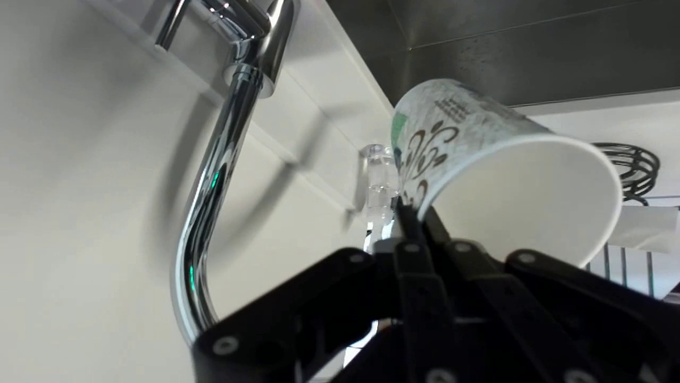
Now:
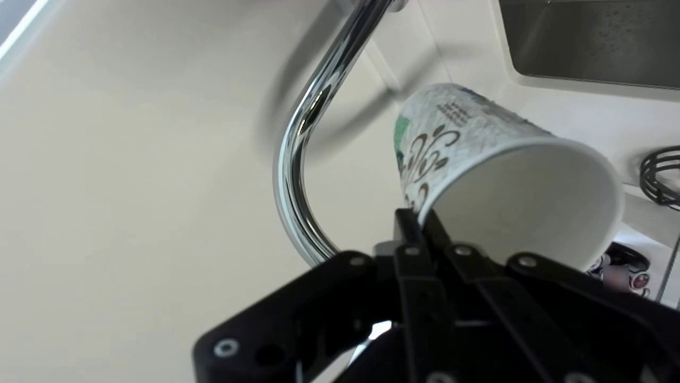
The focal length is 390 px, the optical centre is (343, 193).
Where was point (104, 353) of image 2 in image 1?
out of view
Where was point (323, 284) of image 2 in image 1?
on the gripper
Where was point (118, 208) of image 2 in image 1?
out of view
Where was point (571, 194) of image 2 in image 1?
hidden
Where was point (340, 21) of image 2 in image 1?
[215, 114]
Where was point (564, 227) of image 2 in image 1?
hidden
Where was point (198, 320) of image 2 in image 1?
out of view
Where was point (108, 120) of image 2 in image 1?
out of view
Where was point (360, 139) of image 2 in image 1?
[272, 221]
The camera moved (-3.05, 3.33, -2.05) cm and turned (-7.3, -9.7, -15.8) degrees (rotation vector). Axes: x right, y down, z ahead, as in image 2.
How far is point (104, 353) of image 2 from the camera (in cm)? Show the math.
Same point in image 1: out of view, so can't triangulate
Depth by eye ≈ 36.6 cm
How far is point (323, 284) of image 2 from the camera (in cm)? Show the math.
Same point in image 1: it moves with the camera, so can't triangulate
Depth by eye ≈ 10.7 cm
